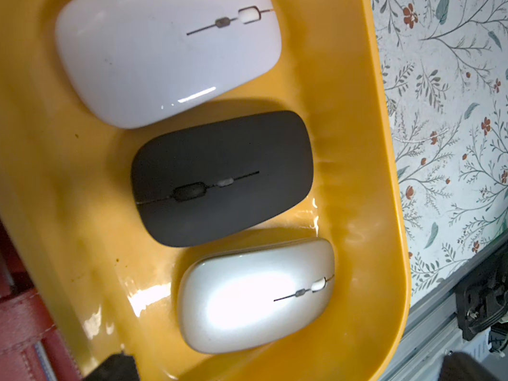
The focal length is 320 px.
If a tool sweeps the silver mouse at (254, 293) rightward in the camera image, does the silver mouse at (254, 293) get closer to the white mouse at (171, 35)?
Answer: No
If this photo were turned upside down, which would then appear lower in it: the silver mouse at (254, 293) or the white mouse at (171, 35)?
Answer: The white mouse
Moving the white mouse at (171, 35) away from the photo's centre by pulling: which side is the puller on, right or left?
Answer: Left
